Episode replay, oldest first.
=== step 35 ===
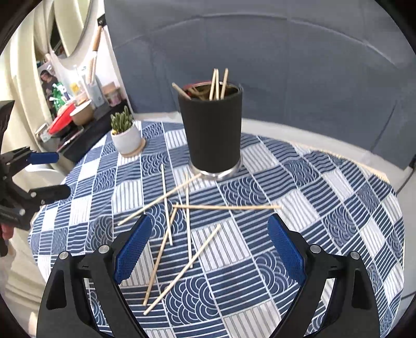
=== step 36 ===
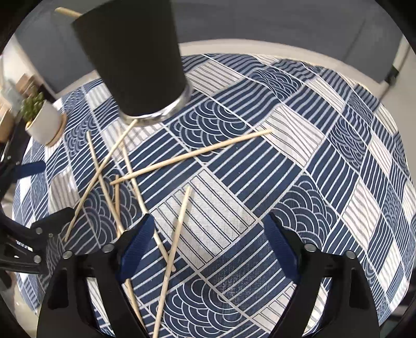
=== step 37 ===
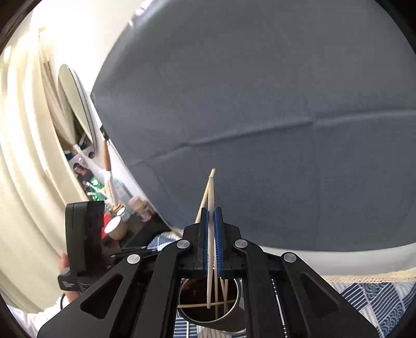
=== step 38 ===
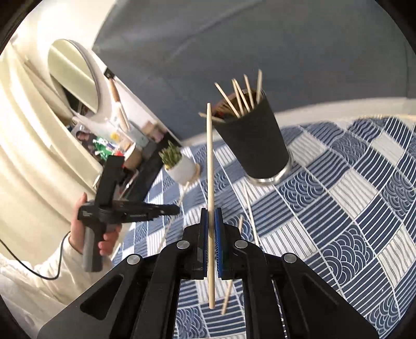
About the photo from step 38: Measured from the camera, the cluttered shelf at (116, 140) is 79.9 centimetres away.
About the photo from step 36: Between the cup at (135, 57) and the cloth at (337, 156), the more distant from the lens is the cloth.
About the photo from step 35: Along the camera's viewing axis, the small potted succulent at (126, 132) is 34.6 centimetres out.
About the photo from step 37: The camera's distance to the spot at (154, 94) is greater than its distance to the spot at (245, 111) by 6.4 centimetres.
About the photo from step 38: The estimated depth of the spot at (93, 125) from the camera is 88.8 centimetres.
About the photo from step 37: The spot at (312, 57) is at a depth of 11.0 centimetres.
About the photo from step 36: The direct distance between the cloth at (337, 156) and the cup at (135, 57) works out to 25.6 centimetres.
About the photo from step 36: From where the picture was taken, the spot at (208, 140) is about 17.4 centimetres away.
